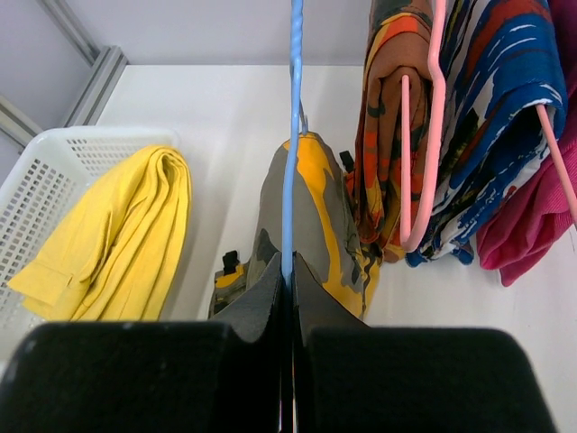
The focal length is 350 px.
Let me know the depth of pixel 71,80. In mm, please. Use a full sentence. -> Pixel 71,80 lies at roughly 738 mm from the camera.
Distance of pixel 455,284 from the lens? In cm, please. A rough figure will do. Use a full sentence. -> The distance from the camera to pixel 455,284 is 44 cm.
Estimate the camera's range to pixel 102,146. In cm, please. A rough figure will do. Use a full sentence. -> Relative to the camera, pixel 102,146 sits at a depth of 56 cm.
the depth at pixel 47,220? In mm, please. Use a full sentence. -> The camera is separated from pixel 47,220 by 567 mm.
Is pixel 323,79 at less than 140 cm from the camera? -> yes
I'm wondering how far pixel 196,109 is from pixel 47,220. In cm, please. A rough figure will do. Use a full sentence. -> The distance of pixel 47,220 from pixel 196,109 is about 32 cm.
